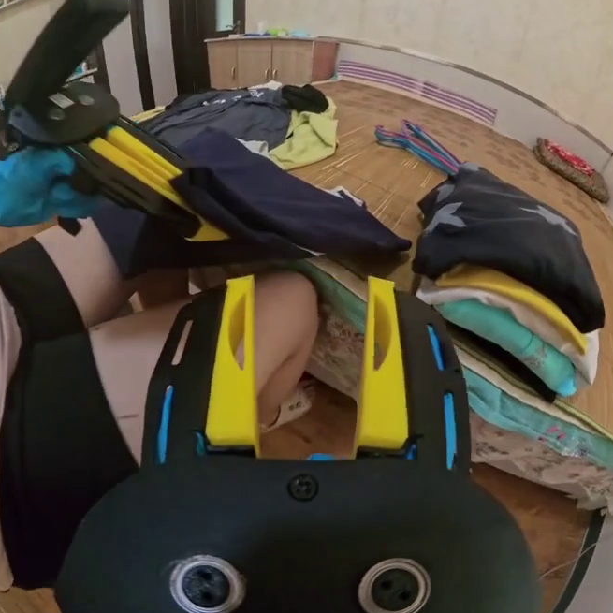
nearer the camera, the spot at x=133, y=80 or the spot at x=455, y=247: The spot at x=455, y=247
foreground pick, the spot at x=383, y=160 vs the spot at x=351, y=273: The spot at x=351, y=273
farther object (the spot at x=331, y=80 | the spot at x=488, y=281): The spot at x=331, y=80
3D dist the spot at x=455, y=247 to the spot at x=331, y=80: 216 cm
